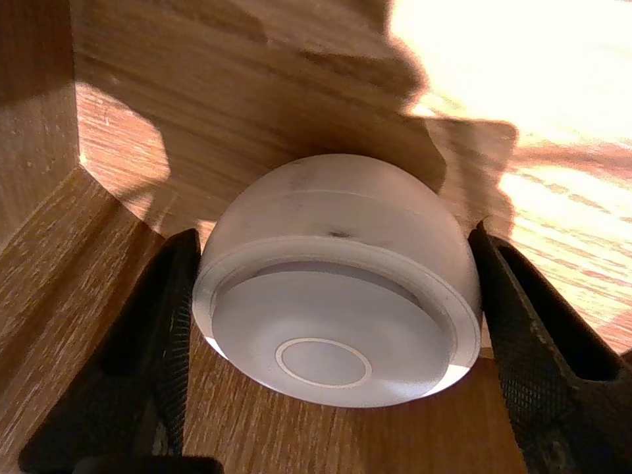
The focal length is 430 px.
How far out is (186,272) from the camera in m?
0.094

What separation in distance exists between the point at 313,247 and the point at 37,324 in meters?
0.103

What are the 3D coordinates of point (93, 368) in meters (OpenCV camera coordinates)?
(-0.036, 0.021, 0.067)

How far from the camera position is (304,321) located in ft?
0.301

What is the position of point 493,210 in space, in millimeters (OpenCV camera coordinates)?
(60, -9, 149)

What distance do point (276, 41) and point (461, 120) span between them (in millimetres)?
57

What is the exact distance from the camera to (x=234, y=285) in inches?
3.65

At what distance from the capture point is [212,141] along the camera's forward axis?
0.471 feet

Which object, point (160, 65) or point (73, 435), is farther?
point (160, 65)

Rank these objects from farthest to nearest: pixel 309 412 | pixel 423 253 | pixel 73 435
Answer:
pixel 309 412 → pixel 423 253 → pixel 73 435

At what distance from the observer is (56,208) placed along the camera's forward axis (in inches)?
5.75

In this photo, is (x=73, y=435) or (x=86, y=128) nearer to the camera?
(x=73, y=435)

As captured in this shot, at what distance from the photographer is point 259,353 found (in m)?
0.104

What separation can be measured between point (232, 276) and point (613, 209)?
0.125 m

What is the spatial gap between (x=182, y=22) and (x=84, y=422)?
103 millimetres

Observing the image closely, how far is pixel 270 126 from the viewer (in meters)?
0.136

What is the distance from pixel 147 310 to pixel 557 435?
0.249 ft

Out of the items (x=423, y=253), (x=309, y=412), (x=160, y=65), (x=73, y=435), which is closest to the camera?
(x=73, y=435)

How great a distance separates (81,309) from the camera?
144 millimetres

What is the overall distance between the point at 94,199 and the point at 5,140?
49 millimetres

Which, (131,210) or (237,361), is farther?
(131,210)

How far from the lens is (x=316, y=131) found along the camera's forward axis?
0.136 meters

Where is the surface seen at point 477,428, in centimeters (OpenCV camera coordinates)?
(7.0, 8.3, 18.9)
